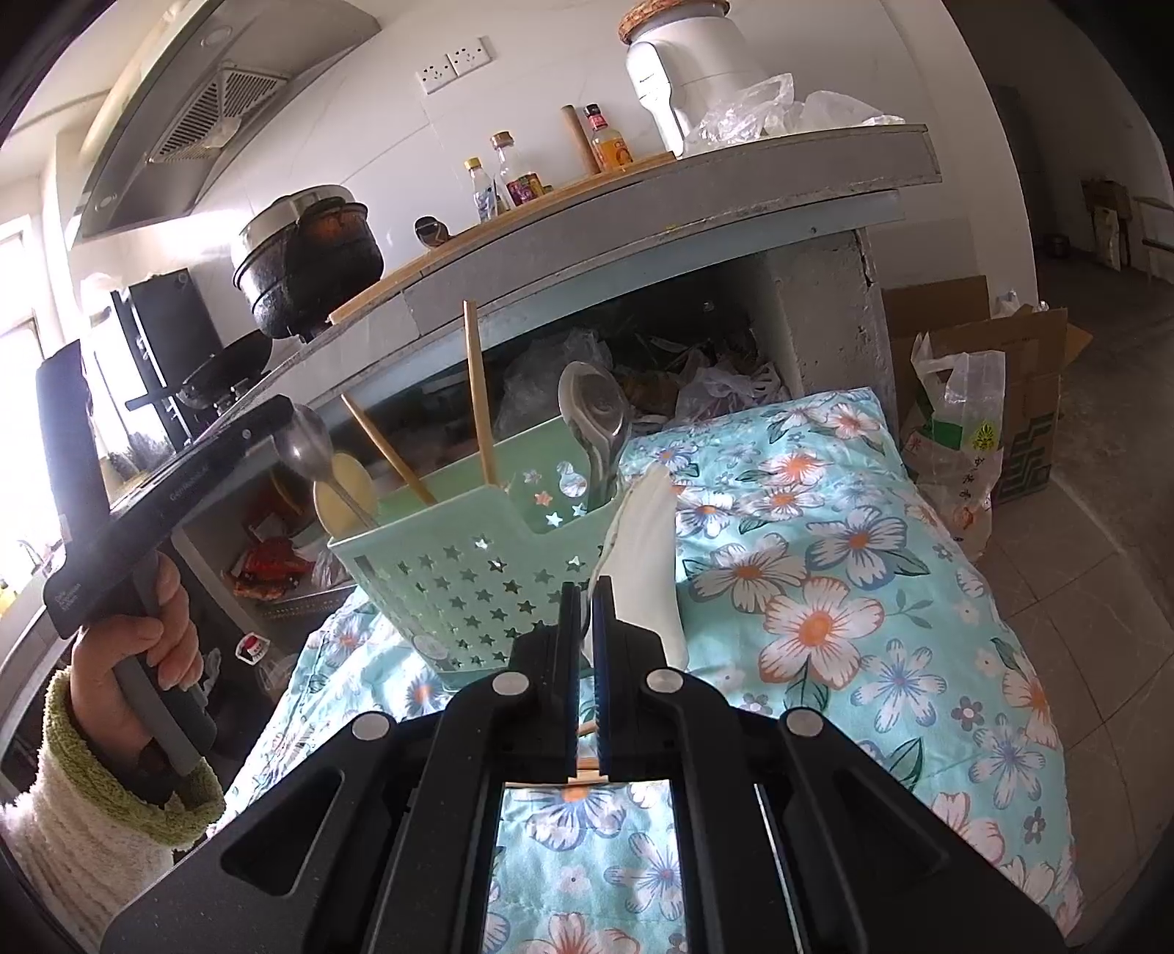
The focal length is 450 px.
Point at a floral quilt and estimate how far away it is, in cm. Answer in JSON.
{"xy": [825, 591], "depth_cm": 22.7}
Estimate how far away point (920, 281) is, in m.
0.801
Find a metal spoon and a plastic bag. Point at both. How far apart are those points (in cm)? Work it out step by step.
Metal spoon: at (593, 405), depth: about 24.3 cm
Plastic bag: at (952, 452), depth: about 49.6 cm
Offset across the image: about 53.8 cm
Depth offset = 49.6 - 24.3 = 25.3 cm
Straight-line distance = sqrt(offset across the image^2 + depth offset^2) = sqrt(53.8^2 + 25.3^2) = 59.5 cm
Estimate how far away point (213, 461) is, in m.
0.147
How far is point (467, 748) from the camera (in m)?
0.061
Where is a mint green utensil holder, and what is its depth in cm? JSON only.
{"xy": [462, 574], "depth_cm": 23.6}
